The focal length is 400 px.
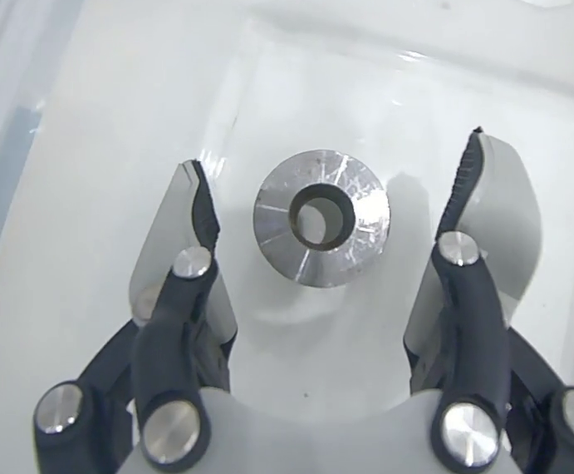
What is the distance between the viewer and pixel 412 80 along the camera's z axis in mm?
157

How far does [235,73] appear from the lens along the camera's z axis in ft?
0.536

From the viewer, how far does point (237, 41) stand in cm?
16.2

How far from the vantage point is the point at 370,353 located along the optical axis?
0.532ft

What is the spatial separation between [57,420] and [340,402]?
0.357 ft

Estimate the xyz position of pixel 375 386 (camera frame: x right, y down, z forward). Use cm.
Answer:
(3.4, 5.7, 16.2)

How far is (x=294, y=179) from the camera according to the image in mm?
112

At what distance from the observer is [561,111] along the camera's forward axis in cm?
15.1

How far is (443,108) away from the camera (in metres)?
0.156

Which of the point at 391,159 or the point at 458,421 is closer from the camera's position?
the point at 458,421

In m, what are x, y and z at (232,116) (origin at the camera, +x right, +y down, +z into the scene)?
(-0.024, -0.050, 0.164)

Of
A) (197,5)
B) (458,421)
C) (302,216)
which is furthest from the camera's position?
(197,5)

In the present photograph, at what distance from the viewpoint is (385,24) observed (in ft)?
0.477

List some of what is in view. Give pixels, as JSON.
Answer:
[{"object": "metal ring", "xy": [363, 217]}]

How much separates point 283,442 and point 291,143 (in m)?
0.119

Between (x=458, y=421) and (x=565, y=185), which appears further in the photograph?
(x=565, y=185)

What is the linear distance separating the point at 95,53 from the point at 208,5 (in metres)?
0.082

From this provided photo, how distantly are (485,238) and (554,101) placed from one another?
0.107 meters
